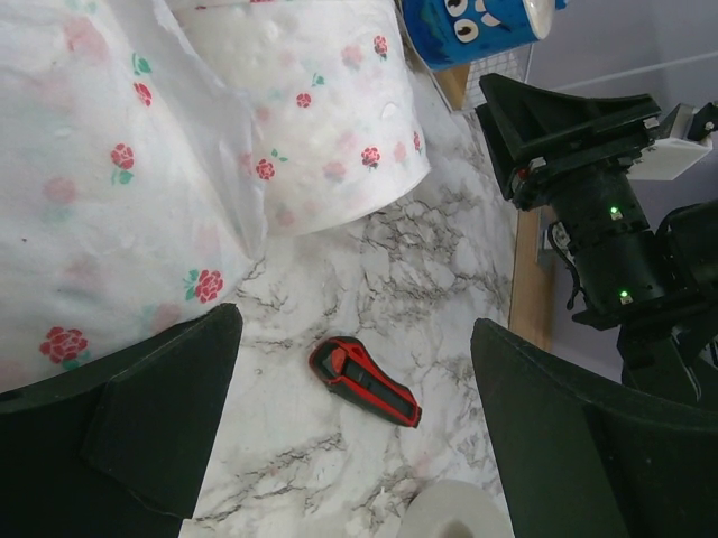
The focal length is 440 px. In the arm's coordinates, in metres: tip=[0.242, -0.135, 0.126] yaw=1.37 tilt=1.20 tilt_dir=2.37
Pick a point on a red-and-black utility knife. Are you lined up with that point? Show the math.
Red-and-black utility knife: pixel (342, 363)
Where the gripper would land if it went straight down: (156, 316)
Gap right in the image ≈ 0.129 m
Gap up in the image ≈ -0.040 m
Image right, in the arm's axes = (cos(yaw), sin(yaw)) = (cos(1.37), sin(1.37)) = (0.199, 0.980)
Image up, in the arm's axes = (-sin(yaw), cos(yaw)) = (-0.980, 0.199)
Move = gap right * image right + gap up * image up = 0.129 * (0.199, 0.980) + (-0.040) * (-0.980, 0.199) = (0.065, 0.118) m
Goal = tip + move = (0.242, -0.135) + (0.065, 0.118) = (0.307, -0.017) m
Distance to move = sqrt(0.065^2 + 0.118^2) = 0.135 m
Lined up (within 0.02 m)? 0.135 >= 0.02, so no
